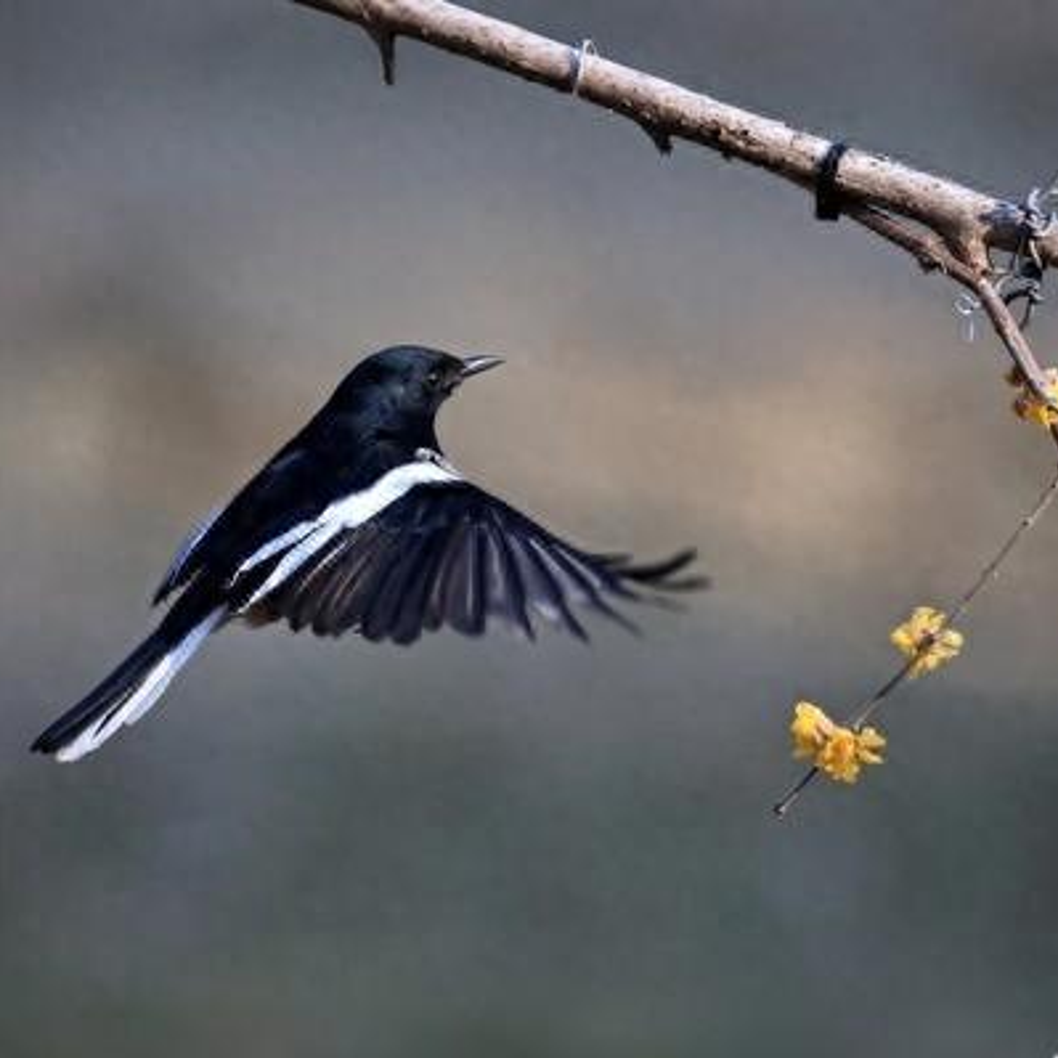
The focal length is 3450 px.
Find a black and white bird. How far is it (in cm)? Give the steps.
Position in the image: (361, 547)
Opposite edges: (33, 743), (690, 552)
Size in the image = √((690 − 33)² + (743 − 552)²) = 684 px
True size ≈ 21.5 cm
Depth = focal length × true size ÷ size in the image = 3450 × 21.5 ÷ 684 = 108.4 cm
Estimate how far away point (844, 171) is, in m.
0.999
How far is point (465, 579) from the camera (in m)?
1.047
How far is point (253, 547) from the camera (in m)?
1.093
